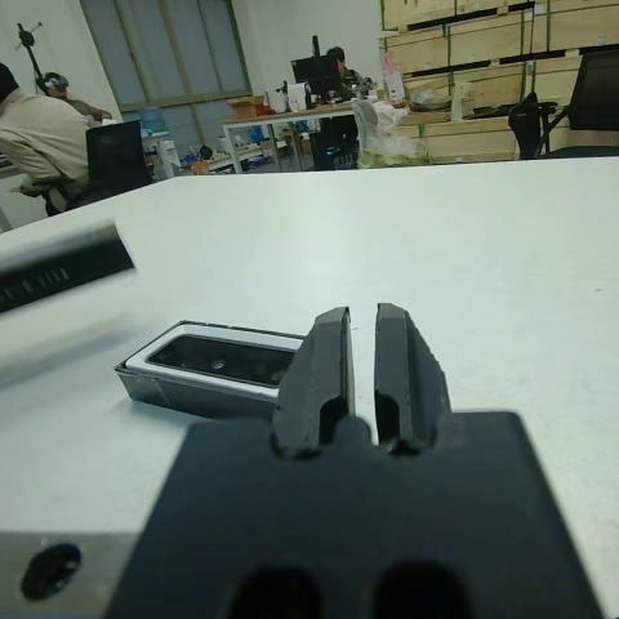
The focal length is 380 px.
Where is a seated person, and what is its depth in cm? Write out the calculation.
Pixel: (31, 130)
Edge pixels: (1, 150), (75, 108)
Apparent span = √((75 - 1)² + (150 - 108)²) = 85 px
Real span ≈ 38.1 cm
Distance from the camera = focal length · real span / apparent span = 380 · 38.1 / 85 = 170.3 cm
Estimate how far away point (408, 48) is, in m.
2.68
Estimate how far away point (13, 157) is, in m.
1.69
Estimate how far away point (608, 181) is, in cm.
43.6
